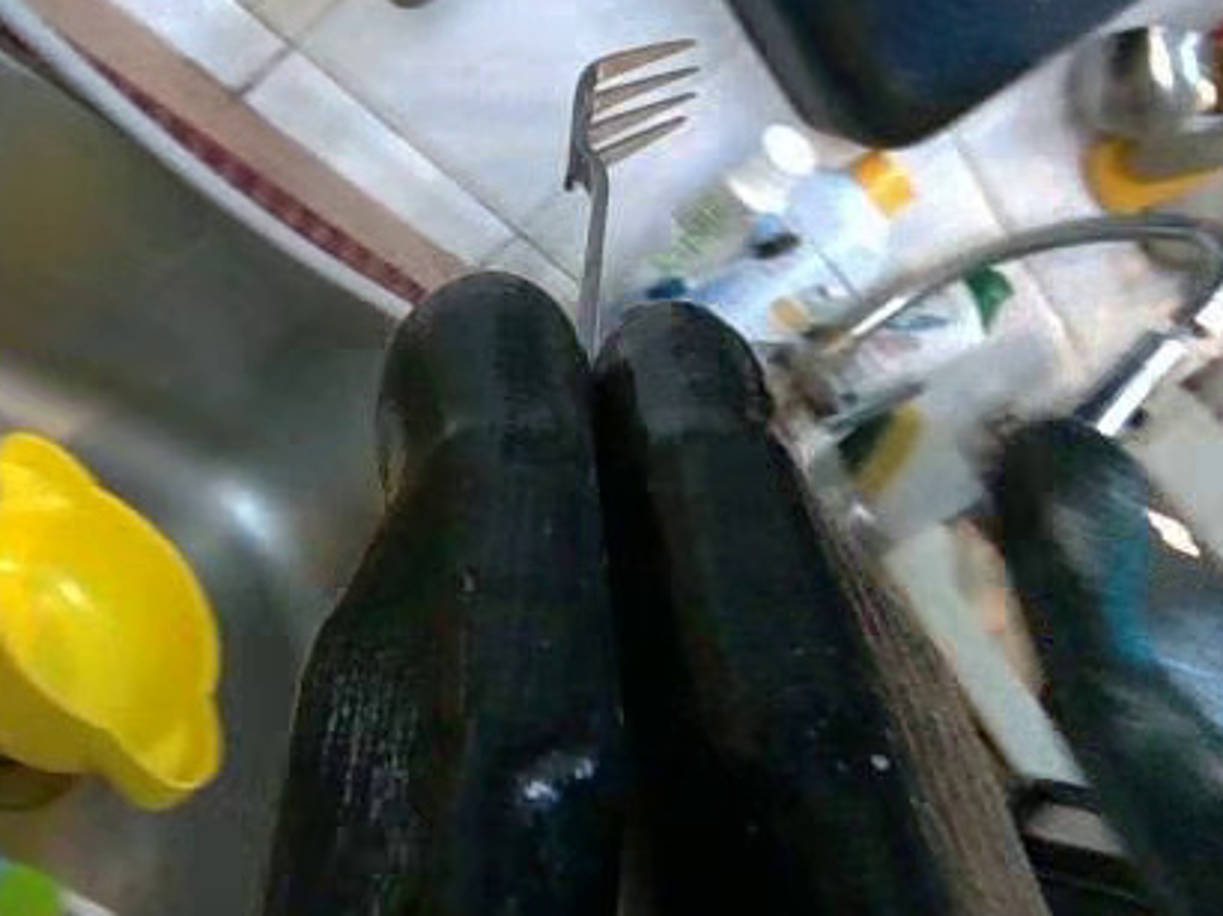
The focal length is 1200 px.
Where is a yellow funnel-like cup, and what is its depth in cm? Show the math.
Position in the image: (79, 631)
Edge pixels: (28, 764), (147, 519)
Apparent size = sqrt((147 - 28)^2 + (764 - 519)^2) = 272 px
Actual size ≈ 10.0 cm
Distance = focal length * actual size / apparent size = 1200 * 10.0 / 272 = 44.1 cm
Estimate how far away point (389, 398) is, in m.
0.091
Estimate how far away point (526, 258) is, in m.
0.715
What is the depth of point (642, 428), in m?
0.083
